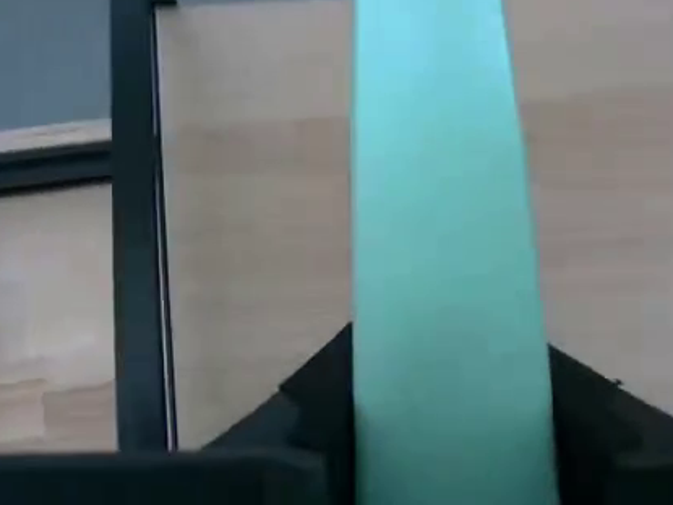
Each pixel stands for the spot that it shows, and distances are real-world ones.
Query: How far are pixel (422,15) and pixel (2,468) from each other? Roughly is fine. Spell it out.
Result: Four inches.
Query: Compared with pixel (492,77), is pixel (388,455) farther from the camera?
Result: No.
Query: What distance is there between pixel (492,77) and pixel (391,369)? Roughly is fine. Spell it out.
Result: Two inches.
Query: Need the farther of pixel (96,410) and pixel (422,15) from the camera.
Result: Pixel (96,410).
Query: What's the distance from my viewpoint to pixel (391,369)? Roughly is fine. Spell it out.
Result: Three inches.
